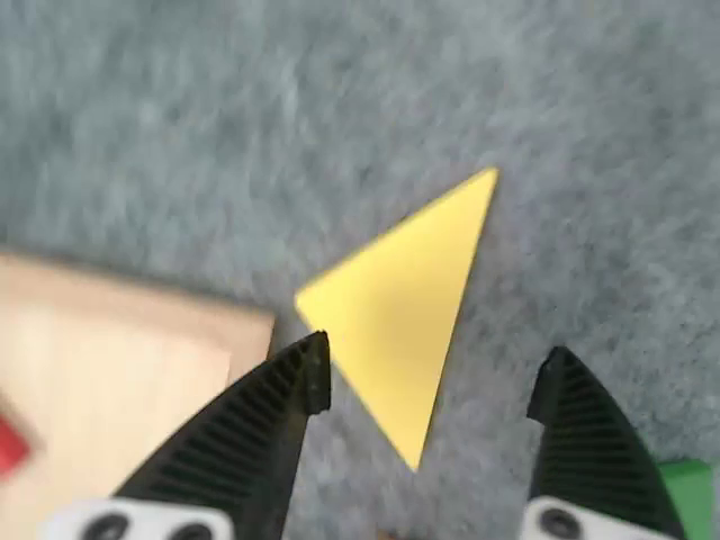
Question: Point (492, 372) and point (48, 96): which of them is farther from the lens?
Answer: Point (492, 372)

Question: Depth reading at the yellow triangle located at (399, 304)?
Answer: 0.157 m

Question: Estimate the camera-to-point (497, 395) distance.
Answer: 0.171 m

